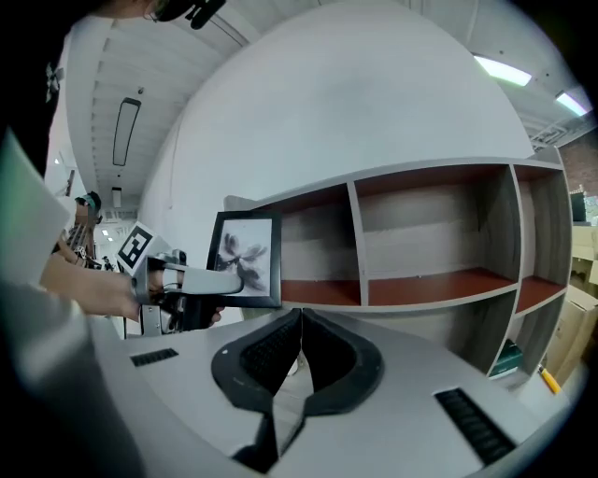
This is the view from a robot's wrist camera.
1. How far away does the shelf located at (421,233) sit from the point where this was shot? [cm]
26.2 centimetres
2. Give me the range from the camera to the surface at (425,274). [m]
0.259 metres
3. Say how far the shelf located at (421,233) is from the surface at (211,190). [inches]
32.2 inches
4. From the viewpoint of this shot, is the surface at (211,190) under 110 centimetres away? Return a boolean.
true
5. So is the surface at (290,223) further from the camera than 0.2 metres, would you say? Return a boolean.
true
